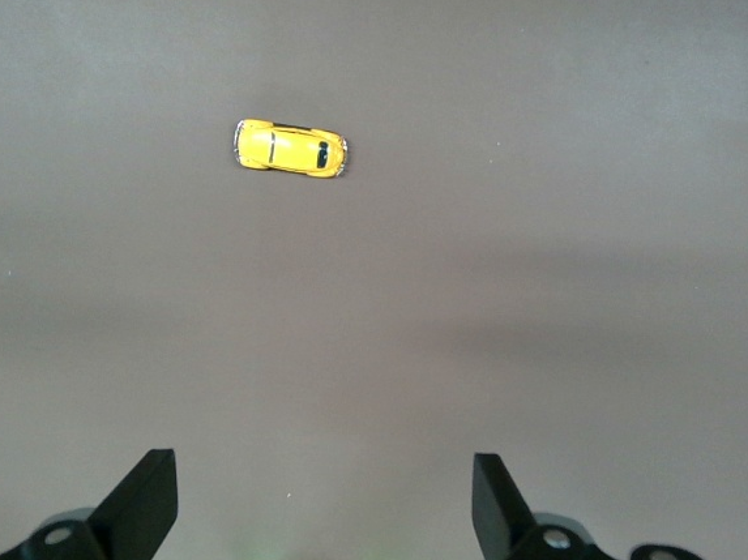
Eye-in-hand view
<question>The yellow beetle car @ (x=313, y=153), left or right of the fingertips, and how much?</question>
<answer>Left by 1.3 inches</answer>
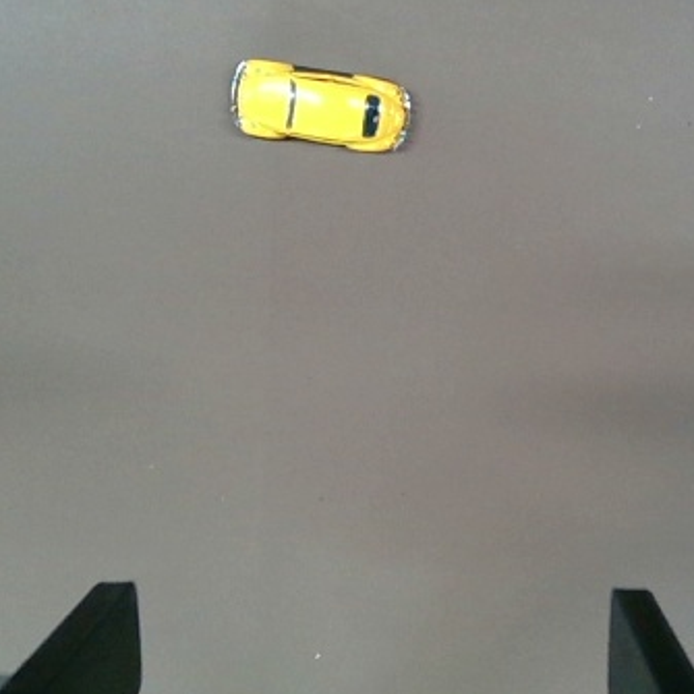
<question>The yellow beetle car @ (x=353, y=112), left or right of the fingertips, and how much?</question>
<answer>Left by 1.4 inches</answer>
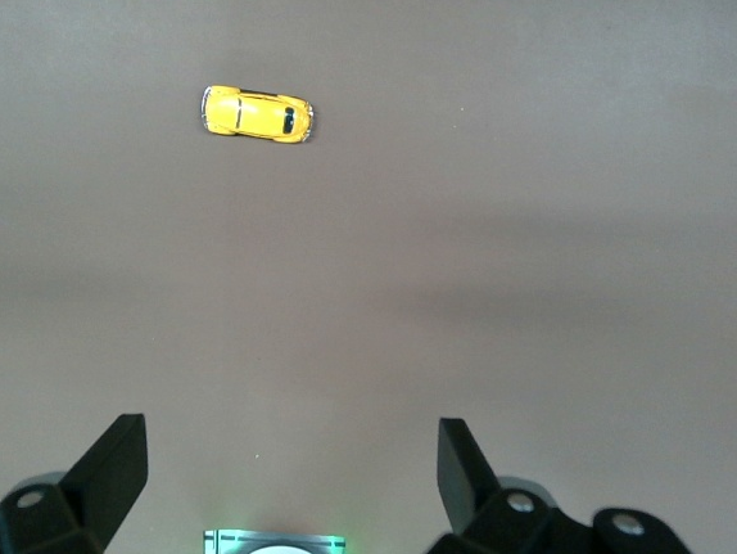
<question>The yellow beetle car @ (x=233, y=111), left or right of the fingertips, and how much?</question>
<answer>Left by 3.2 inches</answer>
